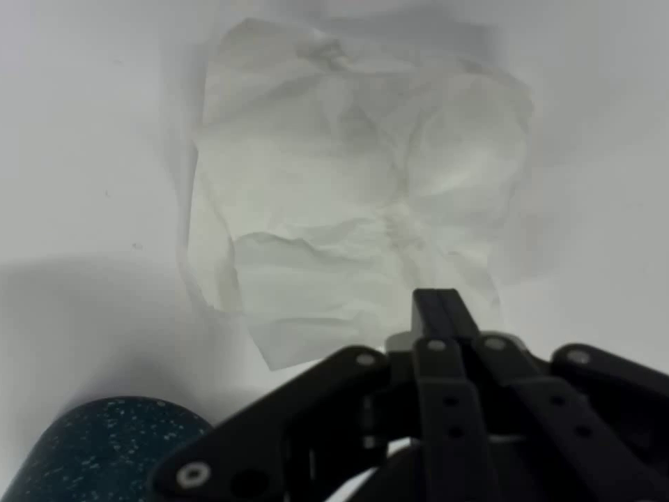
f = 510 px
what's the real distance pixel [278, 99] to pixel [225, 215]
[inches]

2.0

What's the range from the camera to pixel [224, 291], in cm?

22.2

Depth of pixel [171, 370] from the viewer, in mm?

237

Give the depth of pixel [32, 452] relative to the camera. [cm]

22.6

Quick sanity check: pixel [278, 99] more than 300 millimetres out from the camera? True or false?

False.

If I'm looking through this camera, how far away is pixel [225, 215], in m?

0.208

